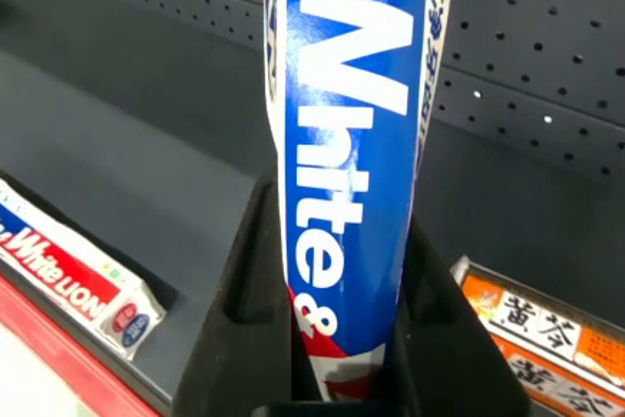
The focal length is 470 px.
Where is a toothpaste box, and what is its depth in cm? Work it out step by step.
Location: (101, 294)
Edges: (10, 265), (48, 216)
Size in the image = sqrt((48 - 10)^2 + (265 - 216)^2) = 62 px
Actual size: about 3.4 cm
Depth = focal length * actual size / size in the image = 470 * 3.4 / 62 = 25.8 cm
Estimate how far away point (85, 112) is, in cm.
39.6
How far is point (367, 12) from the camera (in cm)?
5.9
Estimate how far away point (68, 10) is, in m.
0.497
